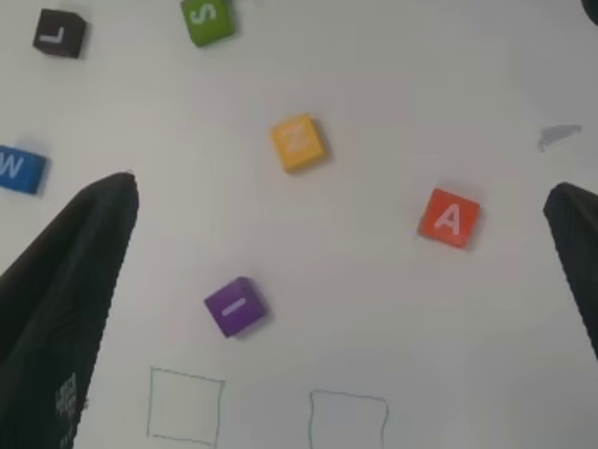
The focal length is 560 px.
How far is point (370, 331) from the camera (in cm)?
36.1
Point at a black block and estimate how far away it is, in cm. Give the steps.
Location: (59, 31)
Edges: (36, 27), (83, 39)
Apparent size = sqrt((83 - 36)**2 + (39 - 27)**2) = 49 px
Actual size ~ 3.4 cm
Depth = focal length * actual size / apparent size = 560 * 3.4 / 49 = 38.9 cm
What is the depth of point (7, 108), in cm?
41.9
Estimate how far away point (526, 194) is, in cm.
35.5
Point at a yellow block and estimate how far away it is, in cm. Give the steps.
Location: (295, 136)
Edges: (289, 121), (307, 165)
Apparent size = sqrt((307 - 289)**2 + (165 - 121)**2) = 48 px
Actual size ~ 3.2 cm
Depth = focal length * actual size / apparent size = 560 * 3.2 / 48 = 37.3 cm
